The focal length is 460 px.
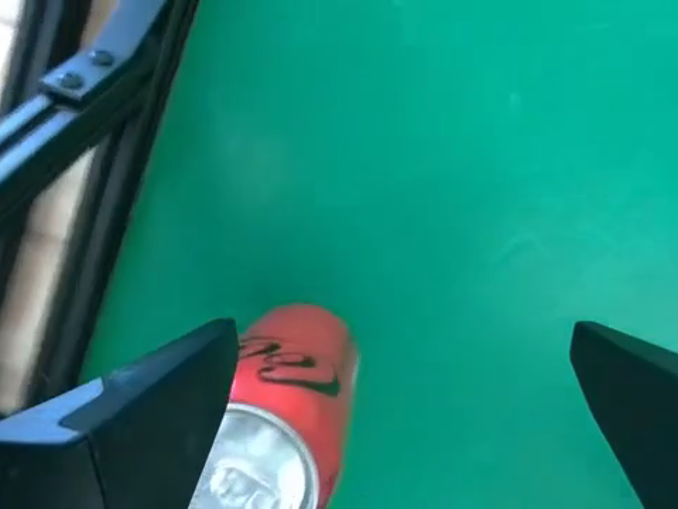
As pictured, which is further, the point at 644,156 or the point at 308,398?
the point at 644,156

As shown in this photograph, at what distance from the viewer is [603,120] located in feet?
0.772

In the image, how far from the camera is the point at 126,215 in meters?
0.265

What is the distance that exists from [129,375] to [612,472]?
0.289 meters

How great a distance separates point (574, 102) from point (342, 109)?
12.3cm

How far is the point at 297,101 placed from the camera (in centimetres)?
25.0

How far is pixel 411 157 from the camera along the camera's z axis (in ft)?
0.813

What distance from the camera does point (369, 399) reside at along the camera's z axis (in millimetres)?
267

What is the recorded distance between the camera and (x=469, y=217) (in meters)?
0.248

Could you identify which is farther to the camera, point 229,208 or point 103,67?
point 229,208

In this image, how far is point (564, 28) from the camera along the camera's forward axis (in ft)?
0.762

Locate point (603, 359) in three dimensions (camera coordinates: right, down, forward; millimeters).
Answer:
(55, 22, 92)

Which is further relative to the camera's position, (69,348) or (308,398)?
(69,348)

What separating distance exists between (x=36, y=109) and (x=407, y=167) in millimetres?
171

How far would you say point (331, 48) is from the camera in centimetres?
24.5

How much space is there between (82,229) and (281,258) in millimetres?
111

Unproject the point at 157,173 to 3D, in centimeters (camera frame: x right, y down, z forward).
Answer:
(-10.2, -4.6, 26.3)
